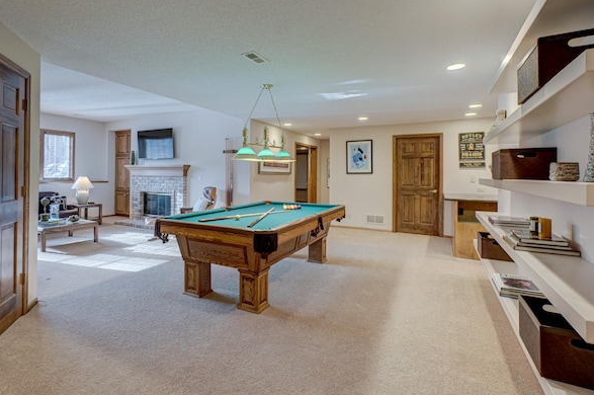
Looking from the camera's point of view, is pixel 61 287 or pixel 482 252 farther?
pixel 61 287

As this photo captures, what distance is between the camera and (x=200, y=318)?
2.61m

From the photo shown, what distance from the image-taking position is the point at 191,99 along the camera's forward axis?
4511 mm

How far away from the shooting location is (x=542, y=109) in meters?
1.35

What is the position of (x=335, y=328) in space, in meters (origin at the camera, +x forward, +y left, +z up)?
(2.48, -0.30, -1.04)

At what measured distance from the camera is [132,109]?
6.69m

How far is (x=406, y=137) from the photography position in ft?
21.6

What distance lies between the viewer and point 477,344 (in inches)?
89.8

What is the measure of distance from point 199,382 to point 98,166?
818 cm

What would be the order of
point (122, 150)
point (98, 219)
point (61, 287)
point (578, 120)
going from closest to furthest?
point (578, 120)
point (61, 287)
point (98, 219)
point (122, 150)

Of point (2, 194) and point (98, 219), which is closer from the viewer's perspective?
point (2, 194)

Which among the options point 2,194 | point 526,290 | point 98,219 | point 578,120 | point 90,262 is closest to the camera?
point 578,120

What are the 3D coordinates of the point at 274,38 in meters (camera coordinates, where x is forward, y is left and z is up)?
(2.45, 0.18, 1.26)

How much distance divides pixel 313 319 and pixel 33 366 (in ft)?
6.30

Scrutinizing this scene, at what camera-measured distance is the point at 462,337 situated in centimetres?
238

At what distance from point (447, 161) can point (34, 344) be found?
655 cm

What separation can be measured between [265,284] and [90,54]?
2608mm

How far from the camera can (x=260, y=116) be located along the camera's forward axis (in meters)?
5.93

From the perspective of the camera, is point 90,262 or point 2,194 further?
point 90,262

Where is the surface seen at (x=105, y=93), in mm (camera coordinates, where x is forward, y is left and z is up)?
(5201, 3275, 1775)

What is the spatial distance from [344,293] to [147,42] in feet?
9.60

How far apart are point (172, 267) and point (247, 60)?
8.89ft

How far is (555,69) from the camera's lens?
3.89 ft
